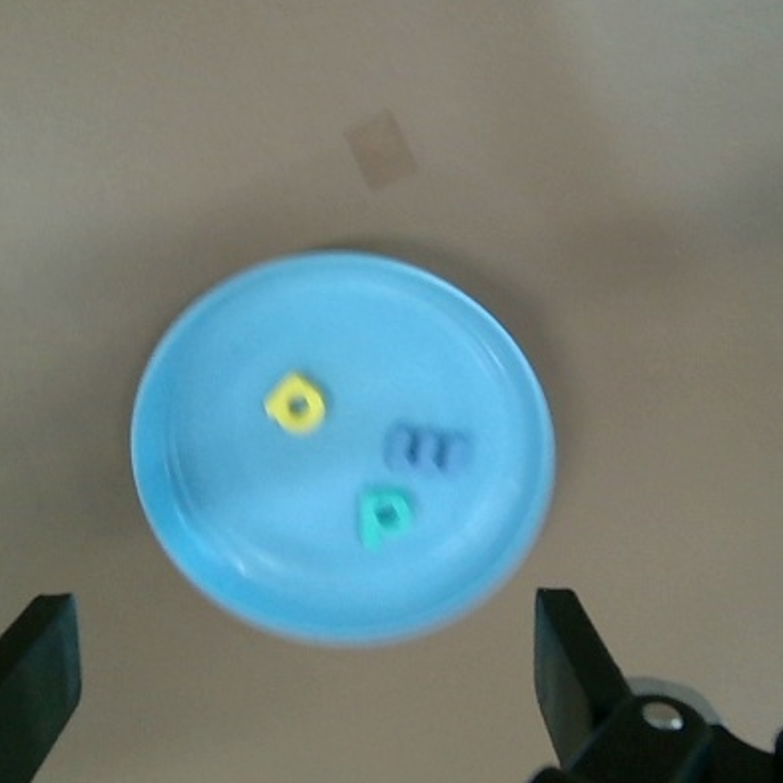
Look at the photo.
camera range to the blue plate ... 37.9 cm
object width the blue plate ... 19.7 cm
